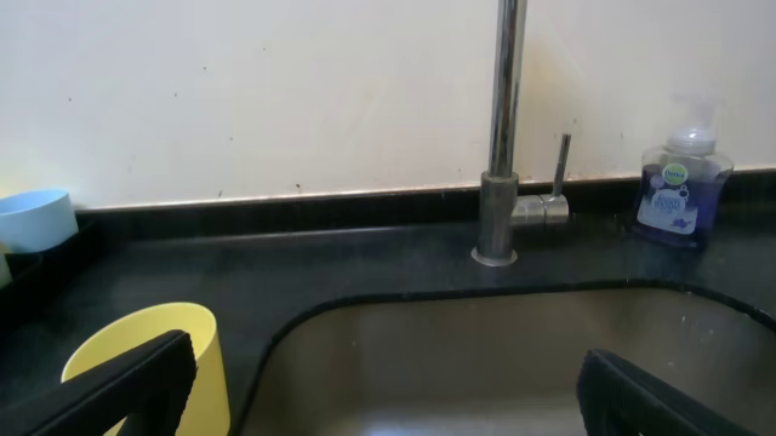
the faucet located at x=502, y=133 separation from fingertips	0.318 m
fingertip offset to the yellow cup located at x=211, y=385	0.101 m left, 0.111 m down, 0.081 m forward
the soap bottle located at x=685, y=182 side relative to gripper (left/right)	right
the soap bottle located at x=685, y=182 ahead of fingertips along the gripper's pointing direction	0.314 m
